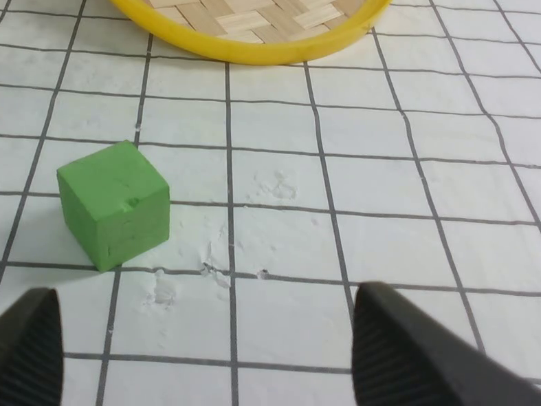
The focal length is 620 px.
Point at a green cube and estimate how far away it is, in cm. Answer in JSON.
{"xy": [111, 183], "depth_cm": 25.0}
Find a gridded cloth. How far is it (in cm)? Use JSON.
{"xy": [392, 162], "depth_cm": 31.8}
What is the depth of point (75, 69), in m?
0.37
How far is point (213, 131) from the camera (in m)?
0.33
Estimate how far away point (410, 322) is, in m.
0.10
